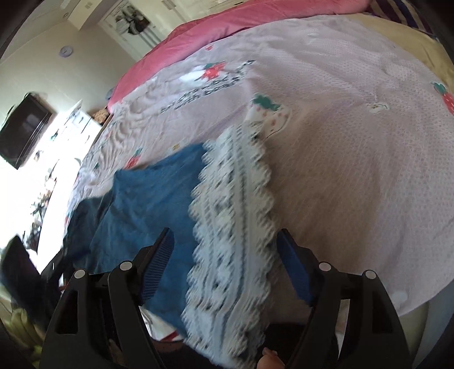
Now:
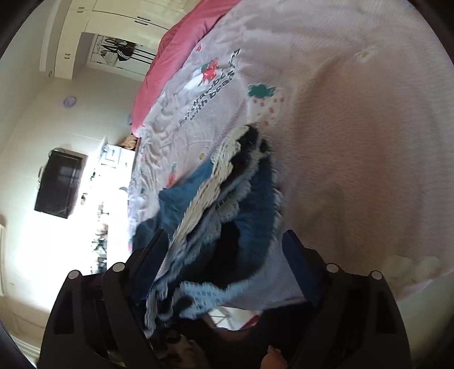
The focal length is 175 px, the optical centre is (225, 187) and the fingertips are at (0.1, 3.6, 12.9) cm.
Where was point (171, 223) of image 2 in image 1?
[121, 207]
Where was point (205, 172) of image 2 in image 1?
[178, 163]
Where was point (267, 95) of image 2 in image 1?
[271, 109]
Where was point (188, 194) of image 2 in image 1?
[149, 180]
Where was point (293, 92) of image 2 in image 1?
[299, 114]
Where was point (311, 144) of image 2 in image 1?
[309, 165]
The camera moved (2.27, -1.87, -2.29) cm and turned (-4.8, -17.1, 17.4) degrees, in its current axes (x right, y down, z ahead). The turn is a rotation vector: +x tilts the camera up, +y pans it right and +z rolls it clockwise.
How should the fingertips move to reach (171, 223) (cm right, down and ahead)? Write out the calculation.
In image 1: (121, 207)
Lens distortion: too large to triangulate
Depth by eye ~ 31.8 cm
Right of the camera ~ -10.4 cm
Down from the camera ~ 6.9 cm
From the fingertips = (right, down, depth) - fingertips = (-10.4, 6.9, 31.8) - (0.1, 3.6, 12.9) = (-10.5, 3.3, 18.9) cm
Between the fingers? no
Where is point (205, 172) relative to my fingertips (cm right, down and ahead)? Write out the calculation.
In image 1: (178, 163)
Lens distortion: too large to triangulate
Depth by eye ~ 24.4 cm
Right of the camera = (x - centre x) * depth / focal length = (205 - 225) * 24.4 / 175 = -2.8 cm
Down from the camera = (y - centre y) * depth / focal length = (172 - 187) * 24.4 / 175 = -2.1 cm
From the fingertips = (right, down, depth) - fingertips = (-2.8, -2.1, 24.4) - (0.1, 3.6, 12.9) = (-2.9, -5.7, 11.5) cm
Between the fingers? no
